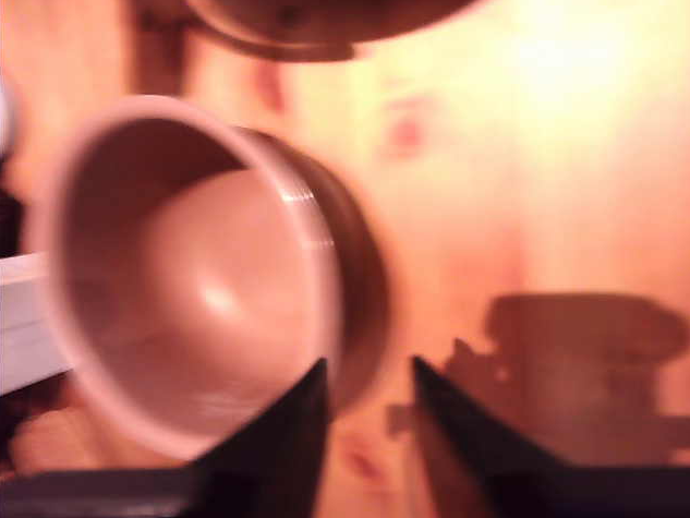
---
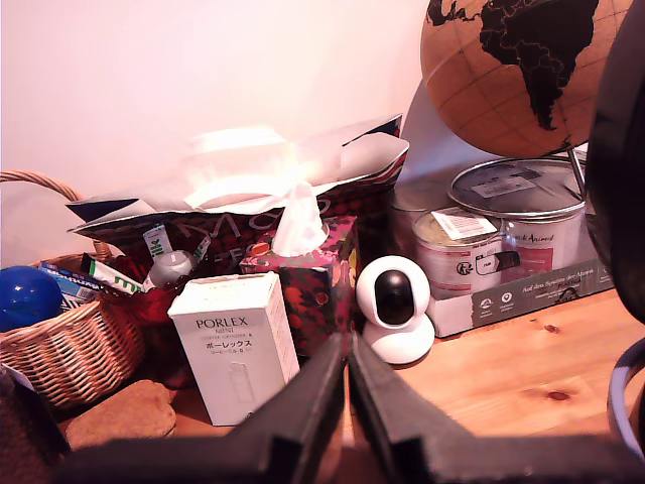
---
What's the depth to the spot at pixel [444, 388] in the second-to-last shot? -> The spot at pixel [444, 388] in the second-to-last shot sits about 4.3 inches away.
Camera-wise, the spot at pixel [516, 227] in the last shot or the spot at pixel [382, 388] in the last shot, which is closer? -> I'd say the spot at pixel [382, 388] in the last shot.
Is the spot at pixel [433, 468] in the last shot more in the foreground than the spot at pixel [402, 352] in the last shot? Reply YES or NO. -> YES
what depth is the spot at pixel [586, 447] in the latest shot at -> About 2.2 inches from the camera.
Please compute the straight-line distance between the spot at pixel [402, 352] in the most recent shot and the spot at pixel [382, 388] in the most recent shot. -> 12.7 inches or so.
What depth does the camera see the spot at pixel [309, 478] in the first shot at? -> Around 4.1 inches.
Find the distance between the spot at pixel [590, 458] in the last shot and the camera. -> It's about 2.1 inches away.
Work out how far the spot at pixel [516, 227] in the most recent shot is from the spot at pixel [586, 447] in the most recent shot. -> About 16.0 inches, straight-line.
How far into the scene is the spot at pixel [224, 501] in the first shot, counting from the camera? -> Depth: 2.5 inches.
